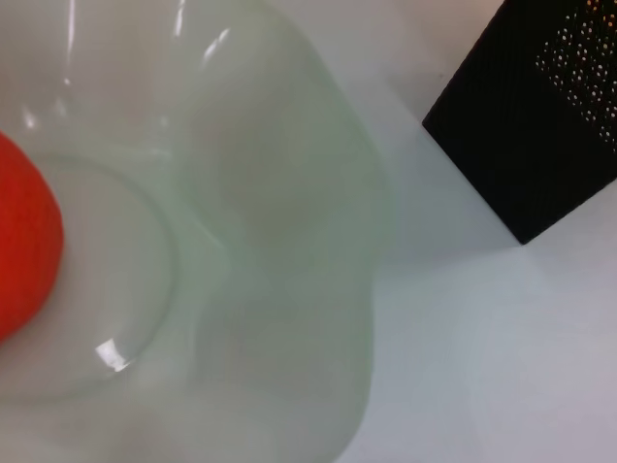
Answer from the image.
[request] Give the depth of the spot at 159,102 relative to the camera.
[reply] 9.4 inches
[request] Give the depth of the spot at 291,439 relative to the camera.
[reply] 7.8 inches
[request] Give the depth of the spot at 176,411 relative to the camera.
[reply] 7.6 inches
[request] Give the depth of the spot at 410,439 relative to the camera.
[reply] 8.3 inches
[request] Give the depth of the spot at 510,387 relative to the camera.
[reply] 8.9 inches
[request] Give the depth of the spot at 305,305 relative to the camera.
[reply] 8.6 inches
[request] Find the distance between the spot at 242,44 and the camera.
[reply] 9.9 inches
[request] Distance of the spot at 510,387 relative to the spot at 242,44?
[reply] 6.9 inches
